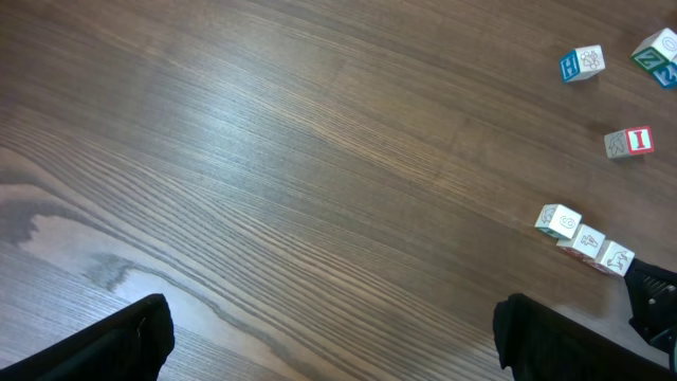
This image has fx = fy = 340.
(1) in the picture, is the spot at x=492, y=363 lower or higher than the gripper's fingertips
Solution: lower
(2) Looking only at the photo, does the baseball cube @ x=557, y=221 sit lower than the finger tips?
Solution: no
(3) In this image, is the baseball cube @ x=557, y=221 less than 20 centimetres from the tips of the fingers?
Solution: no
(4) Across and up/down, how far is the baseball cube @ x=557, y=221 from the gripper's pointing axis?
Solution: 24.7 centimetres to the right, 12.7 centimetres down
